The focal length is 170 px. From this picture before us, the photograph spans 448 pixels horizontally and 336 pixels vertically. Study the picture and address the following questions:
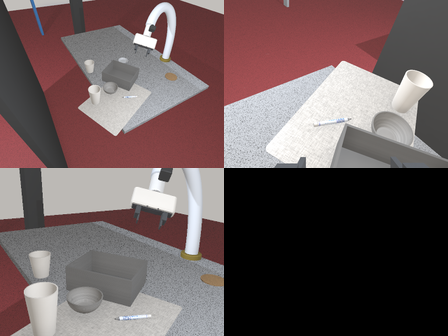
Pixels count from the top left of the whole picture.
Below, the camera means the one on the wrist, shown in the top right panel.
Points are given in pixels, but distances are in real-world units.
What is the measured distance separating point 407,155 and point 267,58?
1542 mm

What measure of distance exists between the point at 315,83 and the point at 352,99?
11.9 cm

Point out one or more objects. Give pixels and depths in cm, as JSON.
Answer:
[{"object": "bowl", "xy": [392, 127], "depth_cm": 42.5}, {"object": "cup", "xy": [411, 90], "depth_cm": 41.7}, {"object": "pen", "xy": [331, 122], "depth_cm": 40.0}]

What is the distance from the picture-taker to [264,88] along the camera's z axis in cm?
131.2

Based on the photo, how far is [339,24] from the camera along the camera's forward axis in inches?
98.16

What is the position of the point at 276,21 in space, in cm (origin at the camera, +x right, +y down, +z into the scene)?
(-76.4, -80.4, 217.0)

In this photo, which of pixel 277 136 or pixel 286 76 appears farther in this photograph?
pixel 286 76

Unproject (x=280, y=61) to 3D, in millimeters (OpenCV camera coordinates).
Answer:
(-528, -213, 1593)

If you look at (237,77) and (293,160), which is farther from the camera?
(237,77)

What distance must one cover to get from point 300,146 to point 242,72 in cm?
127.4

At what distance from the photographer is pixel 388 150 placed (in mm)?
329

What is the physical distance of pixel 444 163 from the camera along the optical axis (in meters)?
0.308

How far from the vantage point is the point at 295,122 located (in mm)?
391

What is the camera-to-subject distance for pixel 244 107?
1.289 feet

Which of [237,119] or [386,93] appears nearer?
[237,119]

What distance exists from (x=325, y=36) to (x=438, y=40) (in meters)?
1.646

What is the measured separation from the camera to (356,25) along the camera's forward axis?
2.614 m

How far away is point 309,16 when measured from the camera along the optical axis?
98.10 inches
